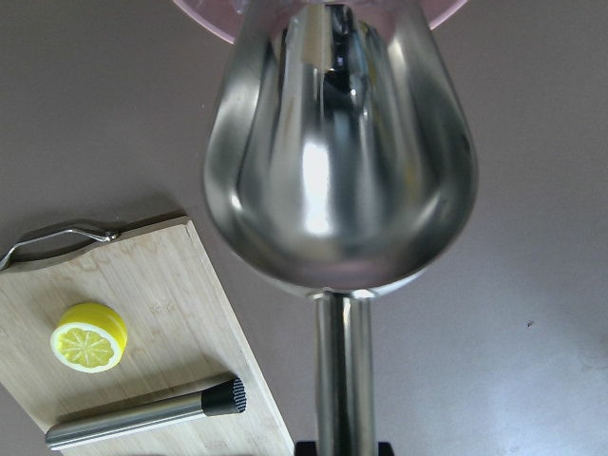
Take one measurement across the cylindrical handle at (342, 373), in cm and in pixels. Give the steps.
Real span ≈ 1.5 cm
Opposite edges: (316, 374), (372, 373)
Span in the image = sqrt((372 - 316)^2 + (374 - 373)^2) = 56 px
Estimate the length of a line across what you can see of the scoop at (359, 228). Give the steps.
Real span ≈ 7.7 cm
Opposite edges: (216, 228), (463, 228)
Span in the image = 463 - 216 = 247 px
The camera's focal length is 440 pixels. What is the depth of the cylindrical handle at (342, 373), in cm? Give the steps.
Depth = focal length * real span / span in the image = 440 * 1.5 / 56 = 11.8 cm
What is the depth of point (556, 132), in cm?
34.3
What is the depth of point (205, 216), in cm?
36.6
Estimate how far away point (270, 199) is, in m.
0.123
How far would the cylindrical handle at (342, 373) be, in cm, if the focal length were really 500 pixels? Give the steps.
Depth = focal length * real span / span in the image = 500 * 1.5 / 56 = 13.4 cm
